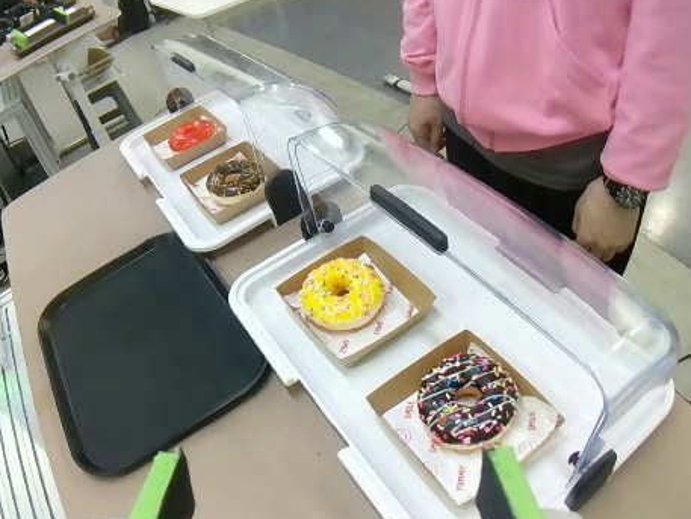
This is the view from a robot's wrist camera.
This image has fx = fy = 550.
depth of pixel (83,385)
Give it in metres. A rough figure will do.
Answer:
Approximately 0.63 meters.
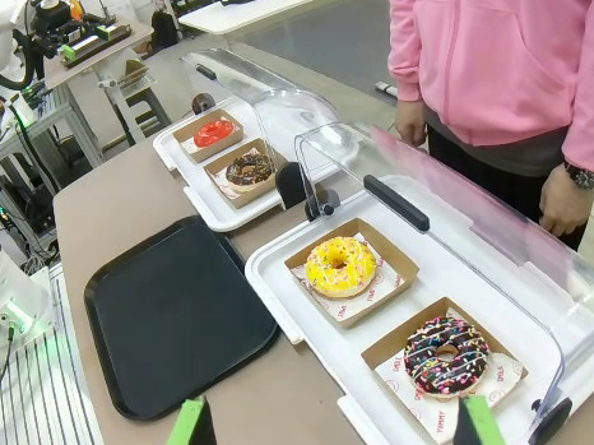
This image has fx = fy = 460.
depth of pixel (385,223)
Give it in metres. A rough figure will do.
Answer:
Approximately 0.68 meters.
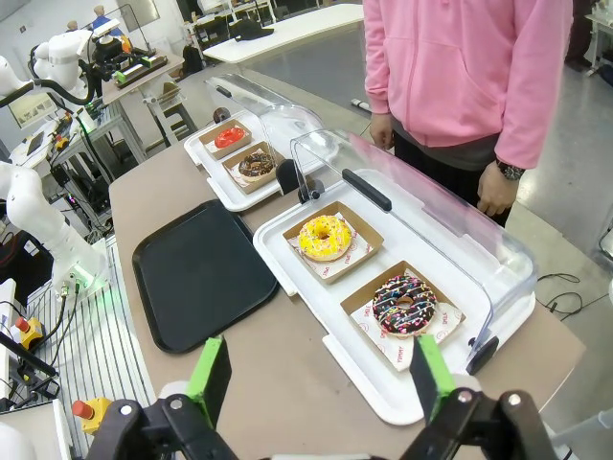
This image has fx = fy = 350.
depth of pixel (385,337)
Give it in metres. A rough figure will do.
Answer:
Approximately 0.48 meters.
